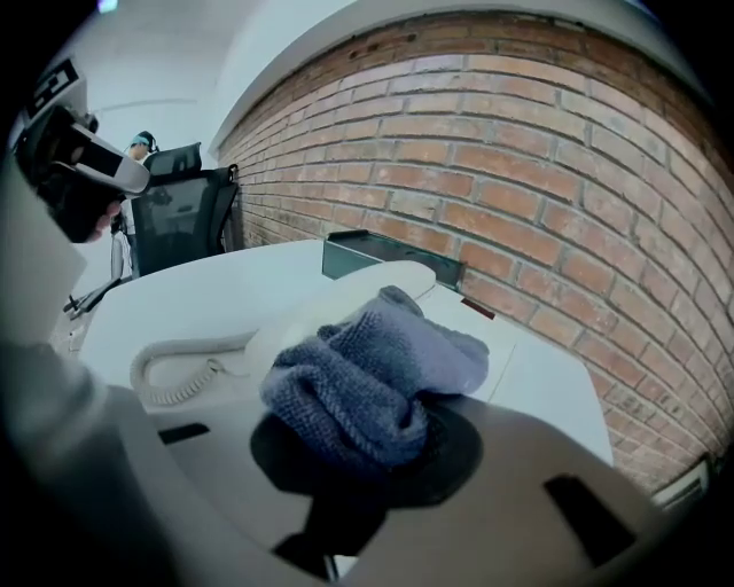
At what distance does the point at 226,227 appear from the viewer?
4.247 feet

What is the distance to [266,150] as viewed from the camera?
2.100 feet

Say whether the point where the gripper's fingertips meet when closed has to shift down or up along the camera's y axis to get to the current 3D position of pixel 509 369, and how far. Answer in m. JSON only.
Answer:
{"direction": "down", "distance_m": 0.052}

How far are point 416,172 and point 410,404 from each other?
400mm

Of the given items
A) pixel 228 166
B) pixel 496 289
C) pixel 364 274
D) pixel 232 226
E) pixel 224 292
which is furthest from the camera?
pixel 232 226

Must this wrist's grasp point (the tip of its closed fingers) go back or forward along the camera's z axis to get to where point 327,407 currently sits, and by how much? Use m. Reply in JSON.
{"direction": "back", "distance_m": 0.044}

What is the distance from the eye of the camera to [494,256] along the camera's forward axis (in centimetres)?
28.1

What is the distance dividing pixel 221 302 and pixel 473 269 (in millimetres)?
441

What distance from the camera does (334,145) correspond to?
1.351 feet

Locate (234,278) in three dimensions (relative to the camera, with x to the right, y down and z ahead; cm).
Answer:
(-25.5, -2.9, 27.6)

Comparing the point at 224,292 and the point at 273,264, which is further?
the point at 273,264

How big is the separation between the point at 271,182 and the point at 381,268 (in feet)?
2.82

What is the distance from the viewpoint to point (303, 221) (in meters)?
0.60

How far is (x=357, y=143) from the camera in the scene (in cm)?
37.1

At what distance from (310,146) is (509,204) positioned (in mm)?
611

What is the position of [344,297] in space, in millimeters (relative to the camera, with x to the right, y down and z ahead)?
(-21, 3, 138)

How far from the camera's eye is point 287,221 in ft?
2.20

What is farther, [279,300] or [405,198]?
[405,198]

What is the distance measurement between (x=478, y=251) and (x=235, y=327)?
409 millimetres

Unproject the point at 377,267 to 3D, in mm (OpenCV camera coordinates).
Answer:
(7, -27, 178)

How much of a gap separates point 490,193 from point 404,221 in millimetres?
186

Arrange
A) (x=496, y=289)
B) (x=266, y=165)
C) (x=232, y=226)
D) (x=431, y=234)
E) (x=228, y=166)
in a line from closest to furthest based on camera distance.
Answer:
1. (x=496, y=289)
2. (x=431, y=234)
3. (x=266, y=165)
4. (x=228, y=166)
5. (x=232, y=226)

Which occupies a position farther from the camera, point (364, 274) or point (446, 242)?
point (446, 242)

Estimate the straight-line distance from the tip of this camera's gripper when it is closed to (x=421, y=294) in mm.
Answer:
109

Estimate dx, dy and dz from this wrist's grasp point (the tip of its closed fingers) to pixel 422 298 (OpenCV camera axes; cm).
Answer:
(6.1, -4.8, 7.2)

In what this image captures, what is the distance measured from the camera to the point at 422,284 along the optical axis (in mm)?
181

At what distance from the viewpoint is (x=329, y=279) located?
0.33m
